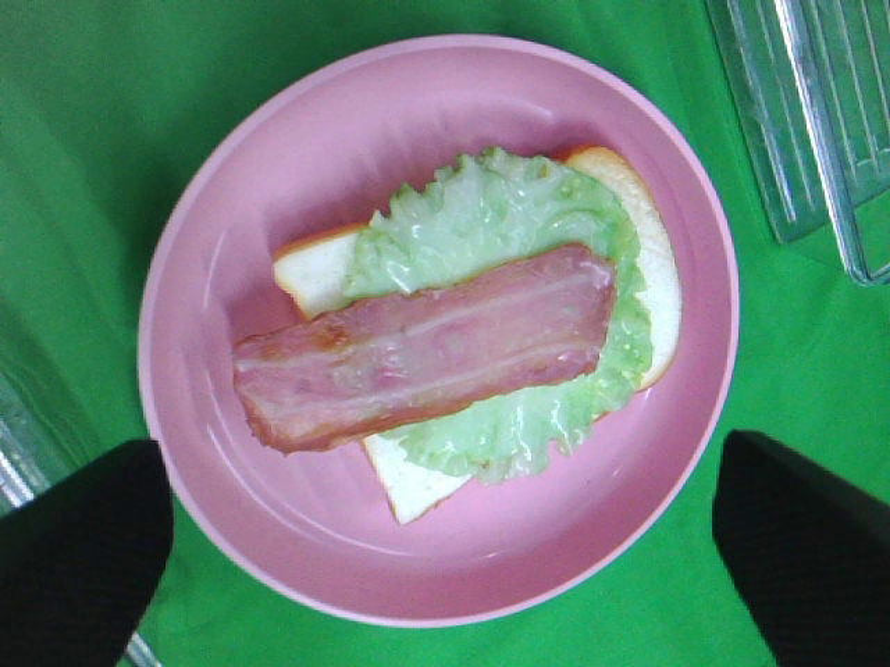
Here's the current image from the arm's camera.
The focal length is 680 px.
Input: hand lined up w/ the on-edge bacon strip to within 42 millimetres?
(1) Yes (2) No
Output: (1)
Input: Operator question: is the lettuce to the gripper's left in this view?
(1) Yes (2) No
Output: (2)
Input: Work out how far the on-edge bacon strip is from the camera's viewpoint.
(1) 222 millimetres (2) 407 millimetres
Output: (1)
Input: How far forward until the jaws are level with the lettuce?
(1) 64 millimetres (2) 121 millimetres (3) 34 millimetres
Output: (2)
Input: In the hand cam, gripper up or down to aim squarely at the lettuce?
(1) down (2) up
Output: (2)
